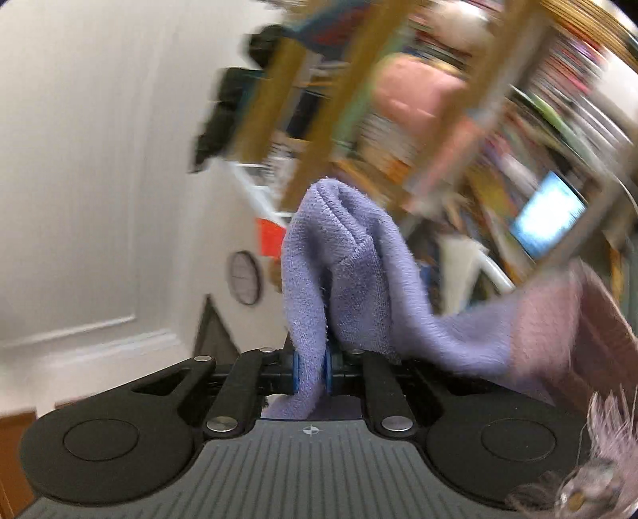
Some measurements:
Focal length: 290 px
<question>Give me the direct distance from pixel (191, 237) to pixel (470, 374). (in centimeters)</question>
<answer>roughly 220.6 cm</answer>
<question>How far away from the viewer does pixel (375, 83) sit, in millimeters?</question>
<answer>roughly 502 mm</answer>
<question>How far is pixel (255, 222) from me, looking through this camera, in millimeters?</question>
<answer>roughly 1445 mm</answer>
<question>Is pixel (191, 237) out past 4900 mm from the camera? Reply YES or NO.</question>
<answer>NO</answer>
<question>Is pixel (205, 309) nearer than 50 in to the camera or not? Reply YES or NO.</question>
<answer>NO</answer>
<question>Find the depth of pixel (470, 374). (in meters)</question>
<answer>roughly 0.074 m</answer>
